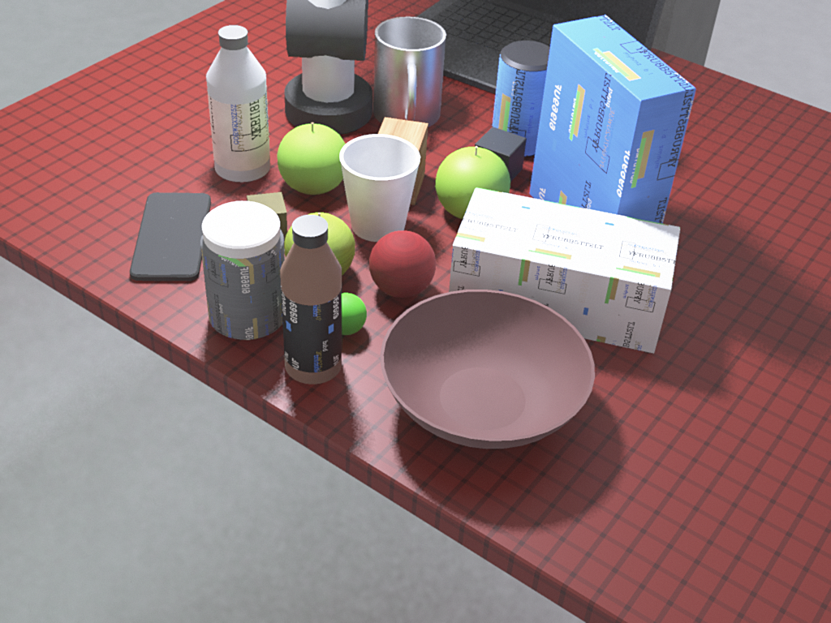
What is the distance between the camera and the phone at (170, 237) in inches? Round it.
Answer:
45 in
Pick the farther one: the jar at (243, 269) or the point at (480, 173).
Answer:
the point at (480, 173)
Is the point at (15, 363) more in the foreground than the bowl at (487, 367)?
Answer:
nope
